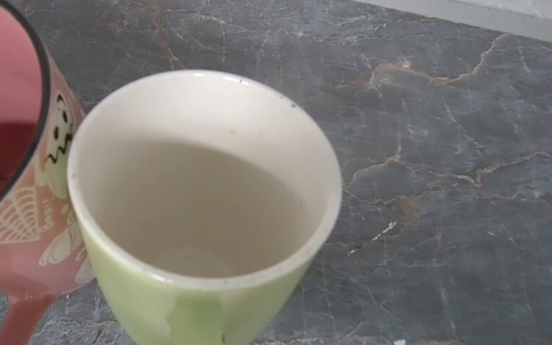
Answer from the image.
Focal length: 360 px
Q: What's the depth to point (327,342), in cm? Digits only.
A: 19.8
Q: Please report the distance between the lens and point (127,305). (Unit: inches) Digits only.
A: 3.8
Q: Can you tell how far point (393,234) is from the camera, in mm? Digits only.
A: 225
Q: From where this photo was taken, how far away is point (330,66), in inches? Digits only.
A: 10.2
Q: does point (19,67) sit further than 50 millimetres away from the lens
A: yes
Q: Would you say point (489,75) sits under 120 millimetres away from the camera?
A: no
